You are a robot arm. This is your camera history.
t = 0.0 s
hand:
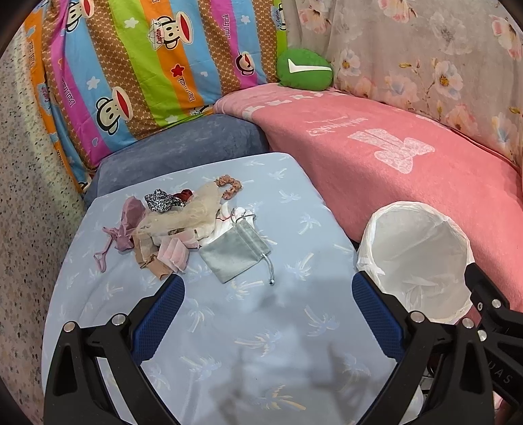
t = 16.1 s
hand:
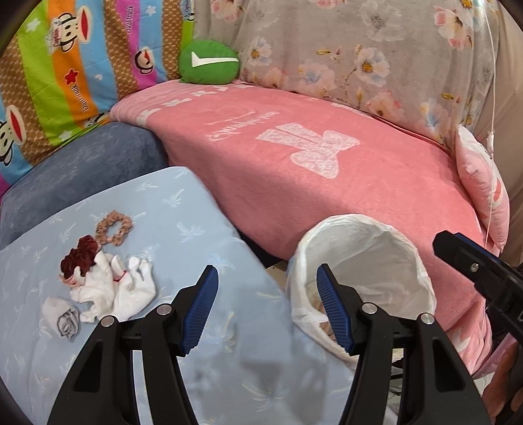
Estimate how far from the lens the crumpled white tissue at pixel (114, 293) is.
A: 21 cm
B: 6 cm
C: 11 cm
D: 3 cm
A

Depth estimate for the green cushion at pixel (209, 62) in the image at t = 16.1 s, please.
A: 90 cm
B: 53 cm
A

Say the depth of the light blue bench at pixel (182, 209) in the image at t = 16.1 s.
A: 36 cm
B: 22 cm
A

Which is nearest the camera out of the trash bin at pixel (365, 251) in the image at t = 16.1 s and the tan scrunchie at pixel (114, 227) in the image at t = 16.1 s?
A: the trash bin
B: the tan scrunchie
B

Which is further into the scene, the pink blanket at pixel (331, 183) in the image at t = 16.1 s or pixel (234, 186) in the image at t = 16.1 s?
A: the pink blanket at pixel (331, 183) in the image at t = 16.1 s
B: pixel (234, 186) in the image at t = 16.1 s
B

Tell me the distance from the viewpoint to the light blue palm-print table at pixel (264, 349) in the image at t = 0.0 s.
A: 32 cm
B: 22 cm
B

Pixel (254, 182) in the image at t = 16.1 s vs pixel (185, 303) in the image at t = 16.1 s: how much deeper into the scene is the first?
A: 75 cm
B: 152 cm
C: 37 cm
C

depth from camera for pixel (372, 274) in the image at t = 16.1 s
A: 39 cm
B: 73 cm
A

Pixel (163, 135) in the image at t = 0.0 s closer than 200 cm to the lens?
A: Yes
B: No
A

